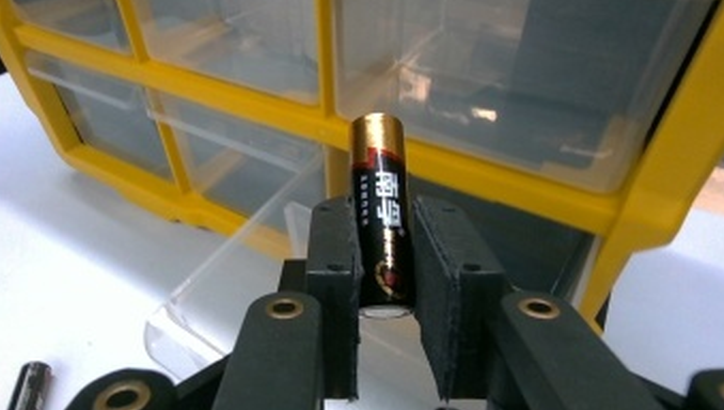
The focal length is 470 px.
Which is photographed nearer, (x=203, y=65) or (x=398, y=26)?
(x=398, y=26)

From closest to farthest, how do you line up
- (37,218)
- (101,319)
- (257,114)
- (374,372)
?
(257,114)
(374,372)
(101,319)
(37,218)

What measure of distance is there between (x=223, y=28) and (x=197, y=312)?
127 millimetres

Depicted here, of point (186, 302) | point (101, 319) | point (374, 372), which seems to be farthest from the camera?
point (101, 319)

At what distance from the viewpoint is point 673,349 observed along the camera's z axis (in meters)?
0.25

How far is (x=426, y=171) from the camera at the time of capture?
0.622 ft

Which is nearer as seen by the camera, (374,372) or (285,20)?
(285,20)

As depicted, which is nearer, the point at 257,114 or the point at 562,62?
the point at 562,62

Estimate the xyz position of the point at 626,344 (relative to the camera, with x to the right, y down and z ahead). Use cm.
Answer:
(14.1, 7.5, 25.2)

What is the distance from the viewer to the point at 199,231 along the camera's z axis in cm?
31.8

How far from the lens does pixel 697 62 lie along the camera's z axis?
12.2 centimetres

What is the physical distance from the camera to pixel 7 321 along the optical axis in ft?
0.86

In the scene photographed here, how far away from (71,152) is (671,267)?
42.7 cm

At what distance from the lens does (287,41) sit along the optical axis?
0.641 ft

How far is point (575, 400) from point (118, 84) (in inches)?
11.14

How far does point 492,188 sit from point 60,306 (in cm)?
25.9

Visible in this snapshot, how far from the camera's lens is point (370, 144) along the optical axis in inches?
3.80

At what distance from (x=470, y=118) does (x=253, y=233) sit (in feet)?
0.31

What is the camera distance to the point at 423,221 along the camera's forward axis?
8.4cm

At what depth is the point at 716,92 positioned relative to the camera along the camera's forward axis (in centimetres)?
12.3

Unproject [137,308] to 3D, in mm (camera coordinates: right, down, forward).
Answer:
(-134, 62, 270)

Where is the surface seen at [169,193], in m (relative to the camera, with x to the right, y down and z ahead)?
(-0.132, -0.008, 0.313)

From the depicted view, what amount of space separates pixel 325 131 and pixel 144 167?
18.7 centimetres
